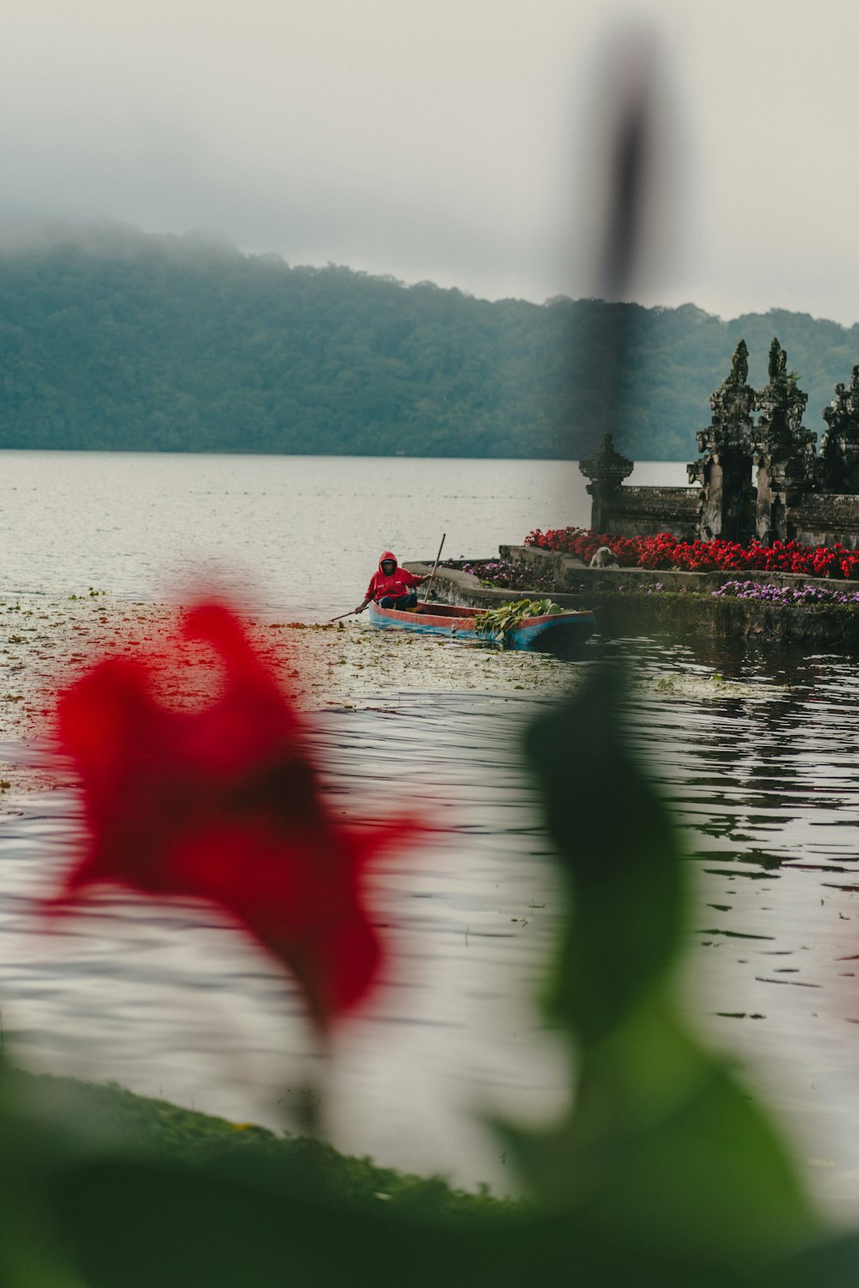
The distance from the camera to the blurred red flower is 46.5 cm.
In camera coordinates, pixel x=97, y=683 has a depth of 46.3 cm.
The blurred green leaf seen at x=637, y=1029 is at a depth of 45.8 cm.
The depth at pixel x=545, y=1046 is 45.9 cm.
In the real scene, the blurred red flower seen at x=222, y=811 and pixel x=156, y=806 are separated by 1.4 cm, point to point.
The distance from the camera to pixel x=156, y=806 is 46.5 cm.
